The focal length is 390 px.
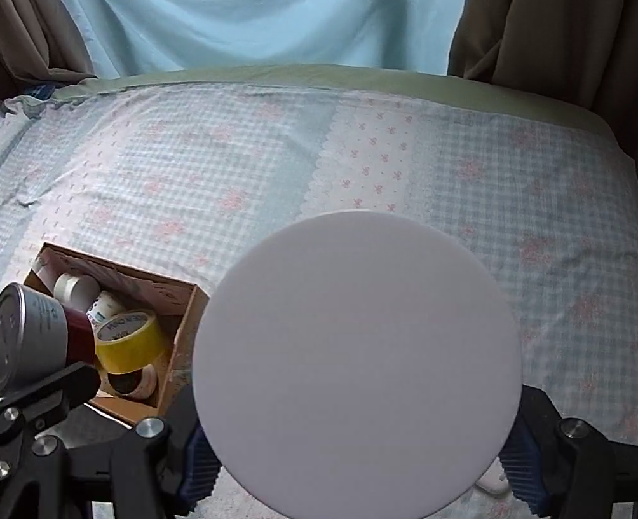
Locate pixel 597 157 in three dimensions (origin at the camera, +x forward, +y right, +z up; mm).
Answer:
(499, 449, 166)

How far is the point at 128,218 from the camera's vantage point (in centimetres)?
60.8

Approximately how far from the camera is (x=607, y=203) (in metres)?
0.462

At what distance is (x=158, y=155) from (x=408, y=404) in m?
0.724

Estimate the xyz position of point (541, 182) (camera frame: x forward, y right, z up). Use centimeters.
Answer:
(49.5, 32.2, 11.3)

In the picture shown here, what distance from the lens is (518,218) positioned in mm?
475

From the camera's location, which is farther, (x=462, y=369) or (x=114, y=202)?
(x=114, y=202)

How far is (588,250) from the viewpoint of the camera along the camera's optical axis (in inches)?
16.97

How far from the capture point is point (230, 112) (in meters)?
0.690

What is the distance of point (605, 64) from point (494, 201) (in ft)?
1.288

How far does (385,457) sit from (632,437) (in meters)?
0.455

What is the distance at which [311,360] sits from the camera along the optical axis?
7.3 cm

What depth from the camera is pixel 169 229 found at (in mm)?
576

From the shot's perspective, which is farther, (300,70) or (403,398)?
(300,70)

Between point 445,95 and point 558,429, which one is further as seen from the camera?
point 445,95

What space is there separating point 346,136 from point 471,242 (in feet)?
0.878

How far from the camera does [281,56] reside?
96.8 cm
